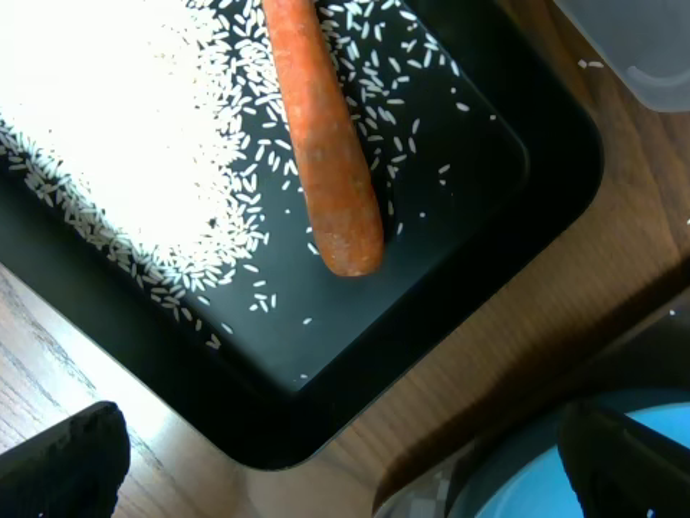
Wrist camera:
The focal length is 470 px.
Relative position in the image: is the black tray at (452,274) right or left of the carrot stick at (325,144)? Right
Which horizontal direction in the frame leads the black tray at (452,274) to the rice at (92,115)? Left
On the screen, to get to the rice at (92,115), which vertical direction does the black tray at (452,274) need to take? Up
